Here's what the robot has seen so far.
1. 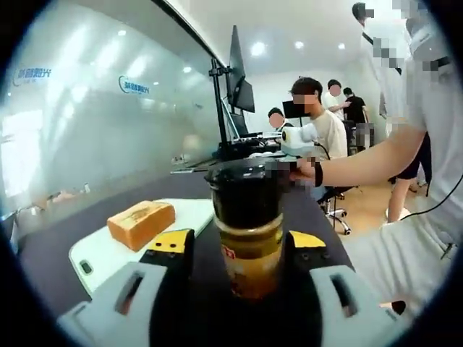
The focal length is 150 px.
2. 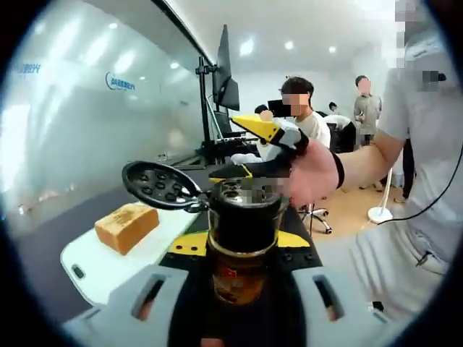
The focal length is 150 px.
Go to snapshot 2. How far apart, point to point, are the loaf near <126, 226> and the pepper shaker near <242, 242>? 18.6 cm.
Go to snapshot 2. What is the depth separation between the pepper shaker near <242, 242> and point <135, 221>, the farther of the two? 11.3 cm.
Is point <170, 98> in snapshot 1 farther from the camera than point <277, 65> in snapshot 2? No.
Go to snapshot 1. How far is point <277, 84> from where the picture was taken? 300.9 cm.
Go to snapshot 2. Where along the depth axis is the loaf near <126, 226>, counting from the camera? 16.1 cm.
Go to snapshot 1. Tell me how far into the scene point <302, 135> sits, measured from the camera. 30.3 cm.
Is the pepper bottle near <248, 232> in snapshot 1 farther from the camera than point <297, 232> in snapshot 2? No.
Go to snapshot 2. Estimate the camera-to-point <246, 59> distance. 248.1 cm.
